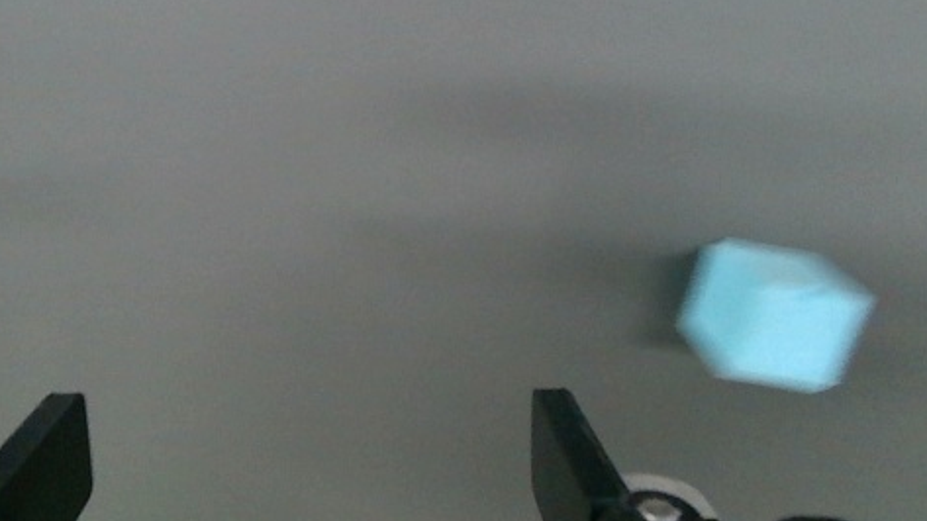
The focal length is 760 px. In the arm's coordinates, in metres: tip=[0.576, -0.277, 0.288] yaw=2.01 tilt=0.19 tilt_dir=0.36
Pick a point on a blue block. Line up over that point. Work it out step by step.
Blue block: pixel (775, 316)
Going straight down, the gripper lands at: (350, 123)
Error right in the image ≈ 0.228 m
Error up in the image ≈ -0.096 m
Image right, in the arm's axes = (cos(yaw), sin(yaw)) = (cos(2.01), sin(2.01)) = (-0.425, 0.905)
Image up, in the arm's axes = (-sin(yaw), cos(yaw)) = (-0.905, -0.425)
Move = error right * image right + error up * image up = 0.228 * (-0.425, 0.905) + (-0.096) * (-0.905, -0.425) = (-0.010, 0.247) m
Goal = tip + move = (0.576, -0.277) + (-0.010, 0.247) = (0.566, -0.030) m
Length of the move = sqrt((-0.010)^2 + 0.247^2) = 0.247 m
Lined up already (within 0.02 m)? 0.247 >= 0.02, so no
